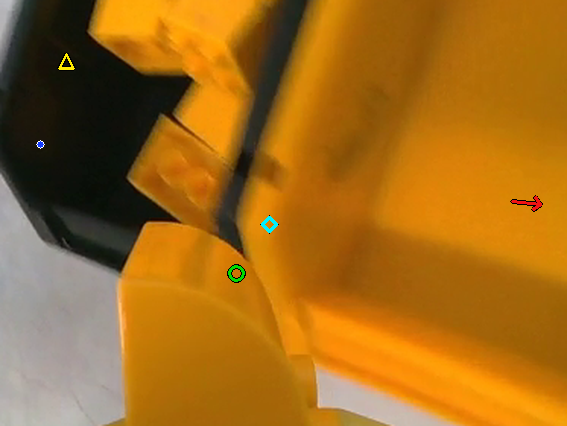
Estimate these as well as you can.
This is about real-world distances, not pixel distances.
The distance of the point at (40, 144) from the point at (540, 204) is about 18.7 cm.
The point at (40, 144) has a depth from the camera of 23.4 cm.
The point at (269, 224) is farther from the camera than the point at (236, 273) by 10.0 cm.
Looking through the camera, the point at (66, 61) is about 23.4 cm away.
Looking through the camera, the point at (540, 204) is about 20.8 cm away.
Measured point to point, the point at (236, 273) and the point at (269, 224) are 10.0 cm apart.
